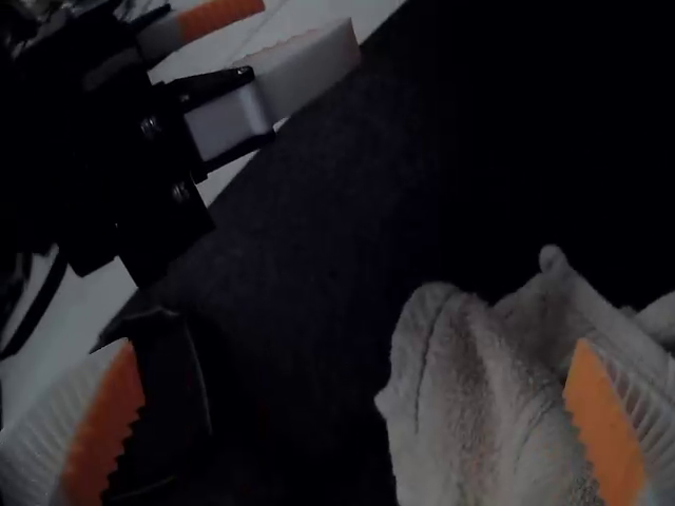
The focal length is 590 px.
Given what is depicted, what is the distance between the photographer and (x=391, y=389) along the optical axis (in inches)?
7.62

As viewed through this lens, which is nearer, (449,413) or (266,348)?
(449,413)

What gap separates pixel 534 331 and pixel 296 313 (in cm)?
14.6

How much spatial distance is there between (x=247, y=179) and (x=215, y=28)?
17.1 cm

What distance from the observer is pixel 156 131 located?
14.3 centimetres

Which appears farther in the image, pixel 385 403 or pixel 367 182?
pixel 367 182

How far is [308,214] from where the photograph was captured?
33.5 centimetres

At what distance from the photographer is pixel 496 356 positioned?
0.166 meters

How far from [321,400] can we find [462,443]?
11.7 cm

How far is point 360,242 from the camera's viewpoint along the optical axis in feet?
0.981

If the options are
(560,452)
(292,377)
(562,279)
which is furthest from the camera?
(292,377)

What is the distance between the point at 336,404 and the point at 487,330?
0.115m

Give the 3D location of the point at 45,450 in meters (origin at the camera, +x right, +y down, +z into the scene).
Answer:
(-0.053, 0.033, 0.085)

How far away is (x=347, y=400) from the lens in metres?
0.265

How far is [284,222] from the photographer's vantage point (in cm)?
34.8

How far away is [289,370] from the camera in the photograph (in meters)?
0.297

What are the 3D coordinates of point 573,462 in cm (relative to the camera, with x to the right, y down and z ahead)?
(6.0, 5.2, 13.4)

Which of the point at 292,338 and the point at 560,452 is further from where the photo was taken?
the point at 292,338

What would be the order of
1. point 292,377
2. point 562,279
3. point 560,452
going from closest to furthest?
point 560,452
point 562,279
point 292,377

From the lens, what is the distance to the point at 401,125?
12.30 inches

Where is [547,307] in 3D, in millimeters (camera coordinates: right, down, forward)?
(72, 15, 197)

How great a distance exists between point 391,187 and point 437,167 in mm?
28
